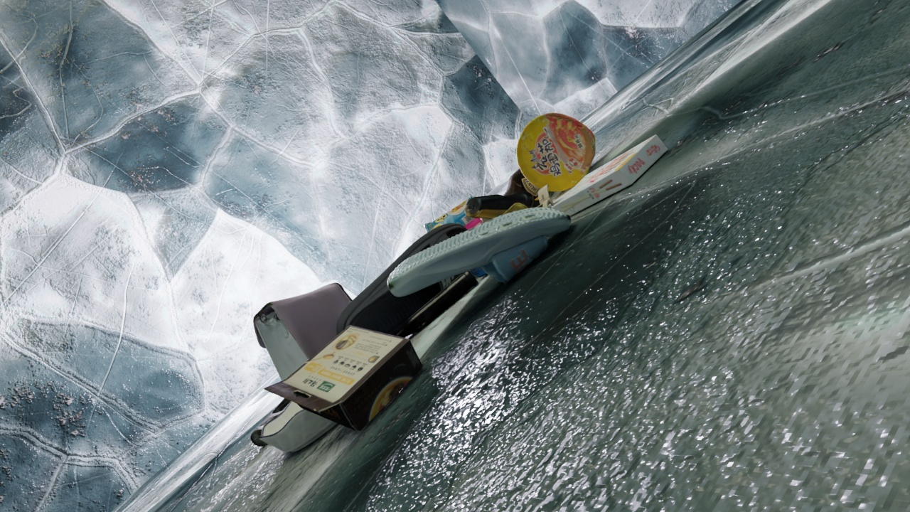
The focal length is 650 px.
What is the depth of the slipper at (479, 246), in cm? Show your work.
Edges: (393, 294), (570, 218)
Actual span across the line of sight ~ 23.5 cm
Span in pixels = sqrt((570 - 393)**2 + (294 - 218)**2) = 193 px
Distance = focal length * actual span / span in pixels = 650 * 23.5 / 193 = 79.1 cm
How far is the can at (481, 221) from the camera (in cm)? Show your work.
Edges: (517, 202), (472, 273)
Actual span across the line of sight ~ 12.4 cm
Span in pixels = sqrt((517 - 472)**2 + (273 - 202)**2) = 84 px
Distance = focal length * actual span / span in pixels = 650 * 12.4 / 84 = 96.0 cm
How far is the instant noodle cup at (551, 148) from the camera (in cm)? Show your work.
Edges: (516, 152), (595, 152)
Actual span across the line of sight ~ 14.4 cm
Span in pixels = 595 - 516 = 79 px
Distance = focal length * actual span / span in pixels = 650 * 14.4 / 79 = 118.5 cm
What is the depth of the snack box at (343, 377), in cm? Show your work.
Edges: (266, 389), (421, 363)
Actual span across the line of sight ~ 16.9 cm
Span in pixels = sqrt((421 - 266)**2 + (389 - 363)**2) = 157 px
Distance = focal length * actual span / span in pixels = 650 * 16.9 / 157 = 70.0 cm
